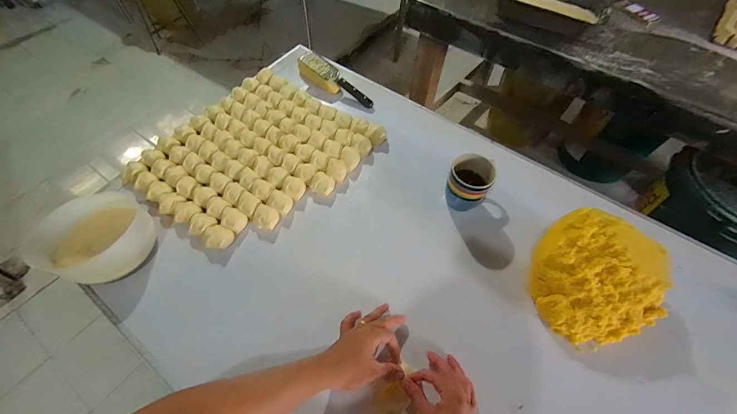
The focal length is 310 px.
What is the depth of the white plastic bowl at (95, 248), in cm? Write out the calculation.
Edges: (23, 240), (156, 240)
Physical size ~ 24.6 cm
Apparent size = 156 - 23 = 133 px
Distance from the camera = focal length * physical size / apparent size = 310 * 24.6 / 133 = 57.3 cm
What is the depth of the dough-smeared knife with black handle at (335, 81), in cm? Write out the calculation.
Edges: (301, 56), (371, 108)
Physical size ~ 23.2 cm
Apparent size = sqrt((371 - 301)**2 + (108 - 56)**2) = 87 px
Distance from the camera = focal length * physical size / apparent size = 310 * 23.2 / 87 = 82.7 cm
